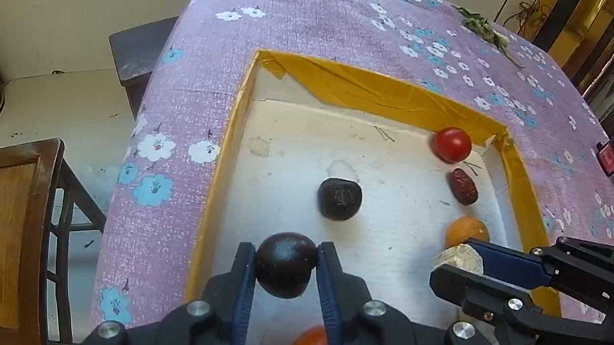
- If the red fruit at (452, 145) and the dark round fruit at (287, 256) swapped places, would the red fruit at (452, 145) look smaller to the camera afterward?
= no
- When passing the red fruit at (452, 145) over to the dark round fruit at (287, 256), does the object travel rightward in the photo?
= no
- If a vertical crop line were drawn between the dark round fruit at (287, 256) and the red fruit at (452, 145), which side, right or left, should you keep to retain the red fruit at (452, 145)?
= right
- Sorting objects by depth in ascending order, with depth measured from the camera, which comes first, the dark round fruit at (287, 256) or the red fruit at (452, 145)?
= the dark round fruit
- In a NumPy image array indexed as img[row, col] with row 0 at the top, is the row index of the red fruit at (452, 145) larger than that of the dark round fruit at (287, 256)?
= no
